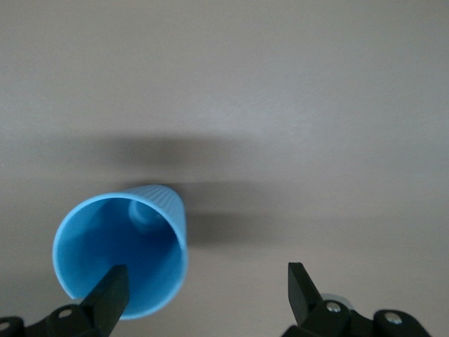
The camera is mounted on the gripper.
**Question:** what's the forward distance to the cup from the fingertips along the approach axis
Tell me briefly.
**Answer:** That'd be 10.2 cm.

**Question:** Should you shift left or right to be lined up with the cup? Tell me briefly.
**Answer:** The answer is left.

